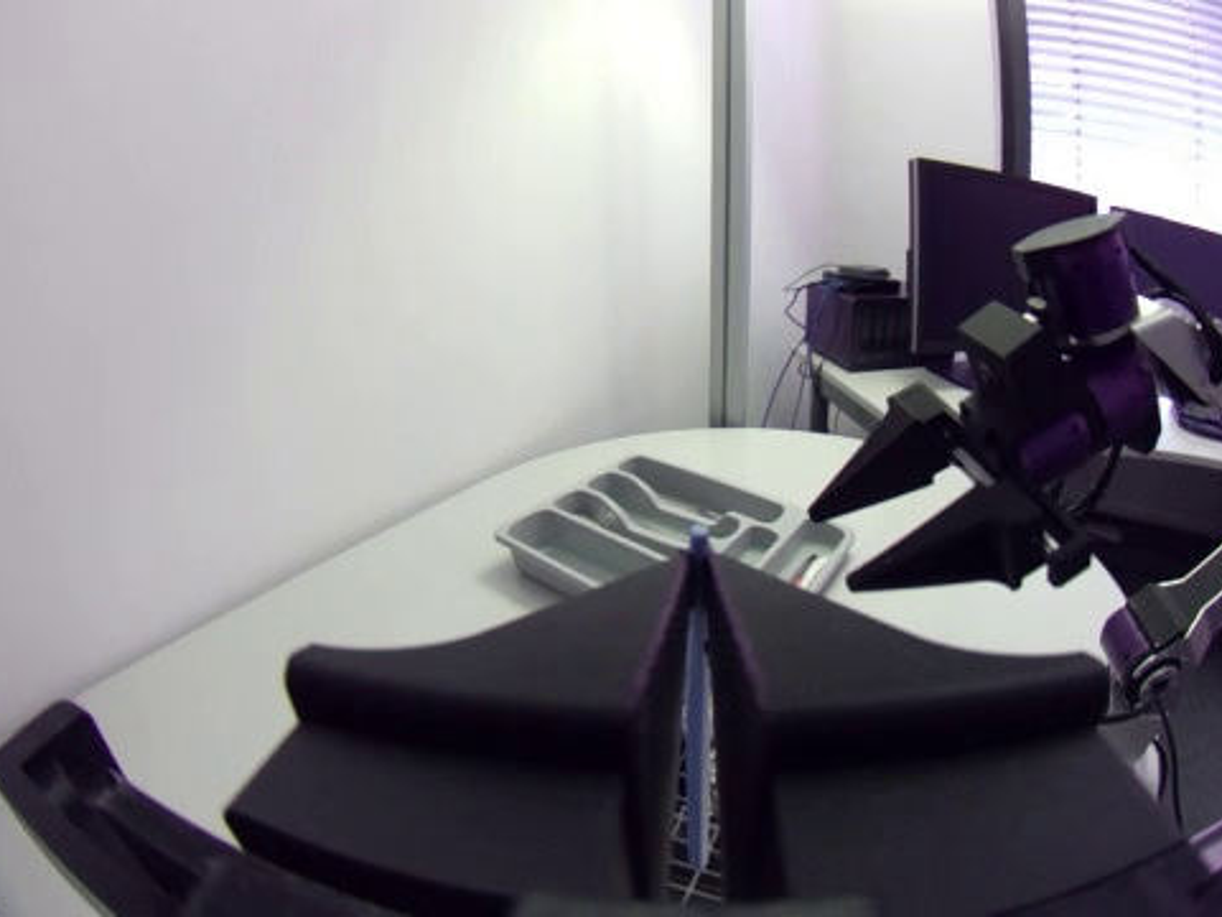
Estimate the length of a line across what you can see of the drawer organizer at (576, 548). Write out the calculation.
Actual span ≈ 38.9 cm
Edge pixels: (500, 528), (810, 521)
Span in the image = √((810 - 500)² + (528 - 521)²) = 310 px
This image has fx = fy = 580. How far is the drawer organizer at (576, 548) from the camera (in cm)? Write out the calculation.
Distance = focal length × actual span / span in the image = 580 × 38.9 / 310 = 72.8 cm
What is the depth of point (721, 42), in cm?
86.9
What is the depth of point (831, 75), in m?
1.85
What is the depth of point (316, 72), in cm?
52.7
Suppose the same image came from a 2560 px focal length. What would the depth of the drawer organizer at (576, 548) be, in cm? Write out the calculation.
Distance = focal length × actual span / span in the image = 2560 × 38.9 / 310 = 321.2 cm
